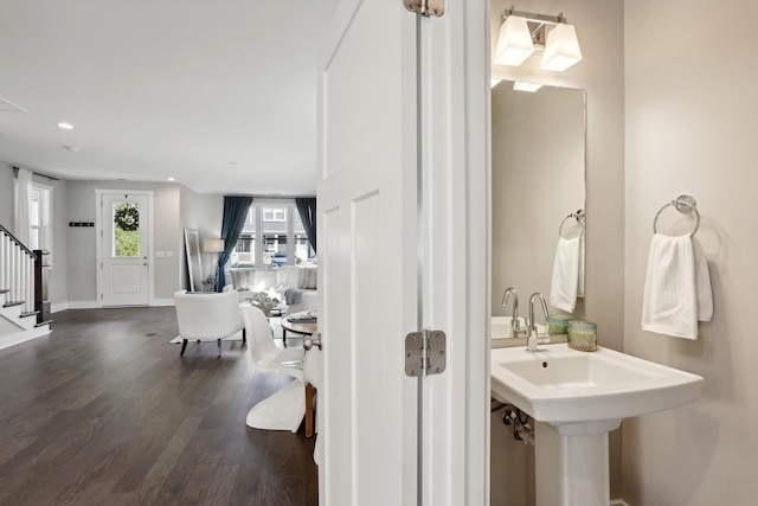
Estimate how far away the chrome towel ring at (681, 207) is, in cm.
147.2
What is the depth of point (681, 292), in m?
1.439
